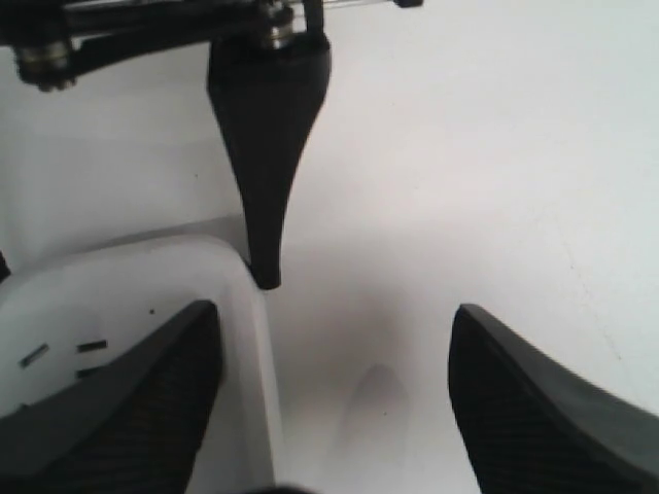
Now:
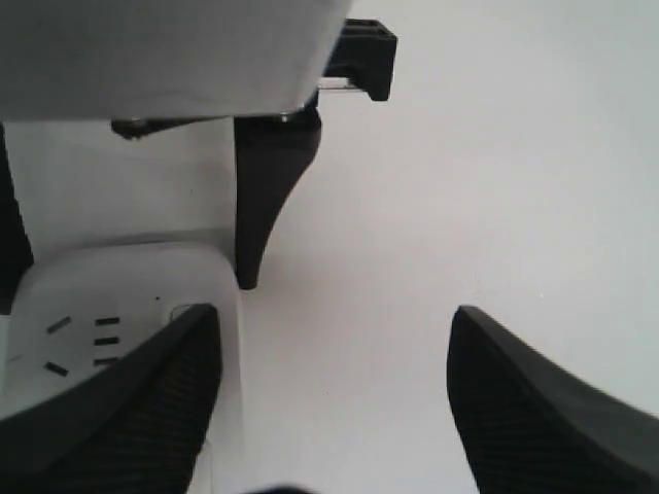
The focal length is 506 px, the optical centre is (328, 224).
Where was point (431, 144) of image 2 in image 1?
[505, 19]
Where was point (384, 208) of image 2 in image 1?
[445, 114]
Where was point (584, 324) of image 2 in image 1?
out of view
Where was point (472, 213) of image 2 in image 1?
[572, 108]
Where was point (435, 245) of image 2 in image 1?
[522, 157]
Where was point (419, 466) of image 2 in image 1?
hidden
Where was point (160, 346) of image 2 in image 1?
on the gripper
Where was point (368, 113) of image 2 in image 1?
out of view
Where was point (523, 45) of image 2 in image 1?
out of view
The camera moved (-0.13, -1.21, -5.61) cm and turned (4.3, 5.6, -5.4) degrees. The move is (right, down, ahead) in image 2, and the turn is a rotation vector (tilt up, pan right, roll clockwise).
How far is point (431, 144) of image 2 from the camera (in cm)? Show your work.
In image 1: (505, 19)
Lens distortion: small
Without the rotation = (505, 19) rotated by (-4.3, -5.6, 5.4) degrees = (463, 81)
Parallax in y = 81 - 144 = -63 px
Pixels from centre = 81 - 224 = -143 px
Depth = (focal length * move down - pixels from centre * move ahead) / parallax = (506 * (-1.21) - (-143) * (-5.61)) / (-63) = (-612.26 - 802.23) / (-63) = -1414.49 / (-63) = 22.5 cm
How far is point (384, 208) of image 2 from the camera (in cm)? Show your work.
In image 1: (445, 114)
Lens distortion: small
Without the rotation = (445, 114) rotated by (-4.3, -5.6, 5.4) degrees = (401, 164)
Parallax in y = 164 - 208 = -44 px
Pixels from centre = 164 - 224 = -60 px
Depth = (focal length * move down - pixels from centre * move ahead) / parallax = (506 * (-1.21) - (-60) * (-5.61)) / (-44) = (-612.26 - 336.6) / (-44) = -948.86 / (-44) = 21.6 cm
